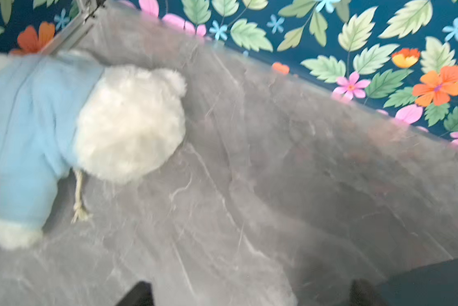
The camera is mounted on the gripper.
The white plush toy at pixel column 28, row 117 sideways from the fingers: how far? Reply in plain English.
Laterally, the white plush toy at pixel column 28, row 117 lies away from the gripper tips by 7.5 in left.

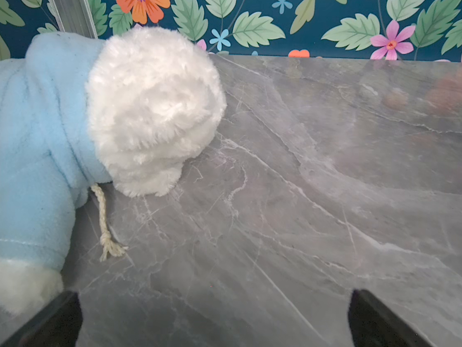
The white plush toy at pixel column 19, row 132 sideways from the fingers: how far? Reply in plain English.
Laterally, the white plush toy at pixel column 19, row 132 lies away from the gripper tips by 4.7 in left.

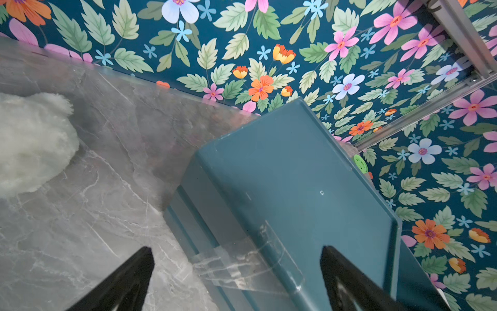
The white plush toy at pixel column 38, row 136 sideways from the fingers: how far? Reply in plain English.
Laterally, the white plush toy at pixel column 38, row 136 lies away from the gripper tips by 8.9 in left.

